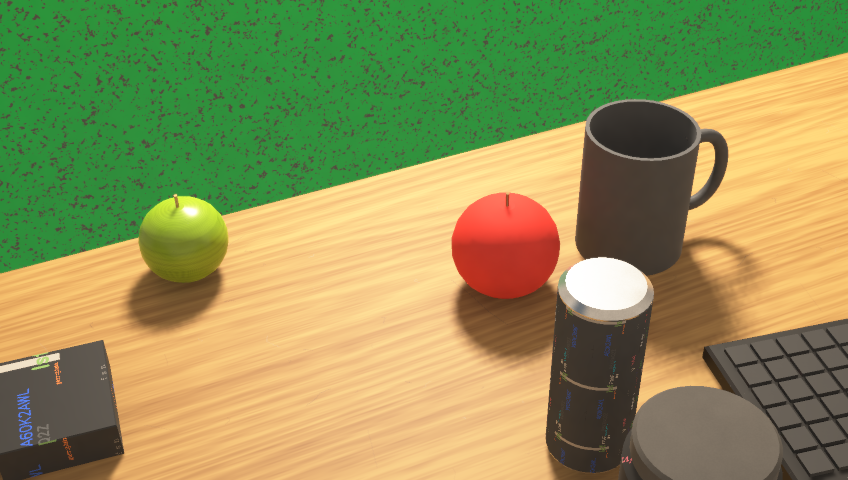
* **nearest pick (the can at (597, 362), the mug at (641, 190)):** The can
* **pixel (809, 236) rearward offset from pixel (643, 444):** 33 cm
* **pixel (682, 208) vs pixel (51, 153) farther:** Pixel (51, 153)
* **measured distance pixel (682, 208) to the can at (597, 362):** 23 cm
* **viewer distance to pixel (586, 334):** 60 cm
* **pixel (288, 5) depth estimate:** 119 cm
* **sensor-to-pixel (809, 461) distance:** 66 cm
